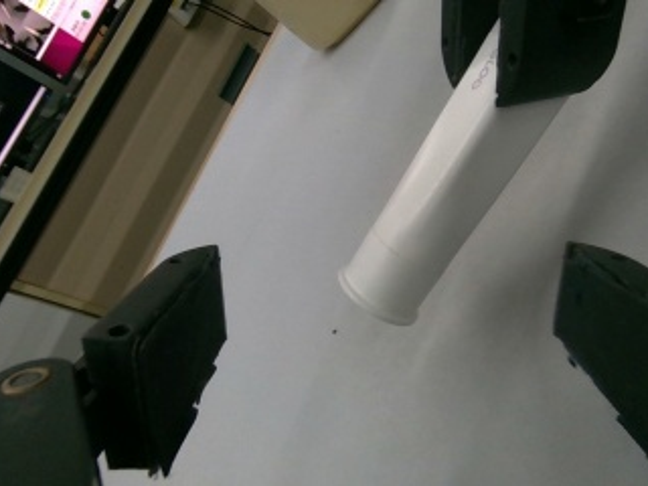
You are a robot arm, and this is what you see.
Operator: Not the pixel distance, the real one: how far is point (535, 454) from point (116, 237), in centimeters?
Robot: 146.6
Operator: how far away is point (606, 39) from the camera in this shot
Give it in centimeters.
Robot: 8.8
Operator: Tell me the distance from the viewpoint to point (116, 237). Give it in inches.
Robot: 55.1
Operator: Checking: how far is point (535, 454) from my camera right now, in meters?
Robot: 0.115
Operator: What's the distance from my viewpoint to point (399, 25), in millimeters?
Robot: 276
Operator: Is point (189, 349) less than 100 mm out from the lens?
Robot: yep
